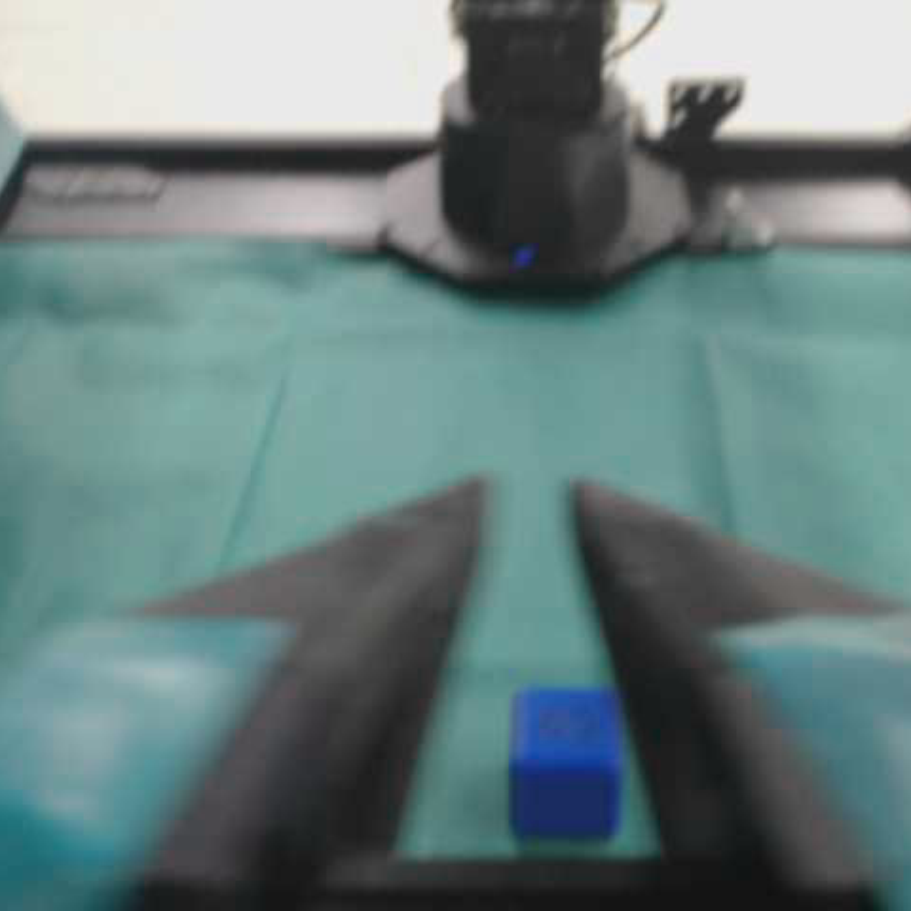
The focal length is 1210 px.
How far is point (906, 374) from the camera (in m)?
0.675
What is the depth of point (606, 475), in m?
0.603
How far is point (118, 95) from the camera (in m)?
1.108
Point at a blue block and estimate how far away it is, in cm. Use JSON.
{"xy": [566, 760], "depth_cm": 41.3}
